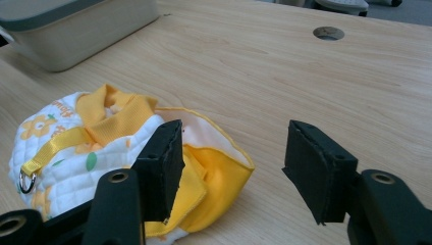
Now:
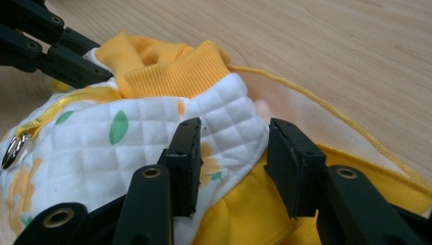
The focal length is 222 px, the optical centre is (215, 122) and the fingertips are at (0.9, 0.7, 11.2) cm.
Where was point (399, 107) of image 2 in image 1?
[274, 114]
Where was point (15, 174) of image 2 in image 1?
[33, 194]
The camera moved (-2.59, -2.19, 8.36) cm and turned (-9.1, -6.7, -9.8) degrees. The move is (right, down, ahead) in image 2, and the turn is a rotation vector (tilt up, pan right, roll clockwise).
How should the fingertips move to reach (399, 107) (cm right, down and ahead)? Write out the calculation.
Same point in image 1: (274, 114)
Lens distortion: small
Corrected for the turn = (274, 114) rotated by (9.1, 6.7, 9.8) degrees = (308, 90)
Shift in x = 308 - 399 = -91 px
Pixels from centre = 308 - 215 = 93 px
Depth = (focal length · move right - pixels from centre · move ahead) / shift = (222 · (-2.59) - 93 · 8.36) / (-91) = (-574.98 - 777.48) / (-91) = -1352.46 / (-91) = 14.9 cm
Right of the camera = (x - centre x) · depth / focal length = (399 - 215) · 14.9 / 222 = 12.3 cm
Down from the camera = (y - centre y) · depth / focal length = (107 - 122) · 14.9 / 222 = -1.0 cm
From the fingertips = (right, down, depth) - fingertips = (12.3, -1.0, 14.9) - (0.9, 0.7, 11.2) = (11.4, -1.7, 3.7) cm
If I closed now, would that point be between the fingertips? no
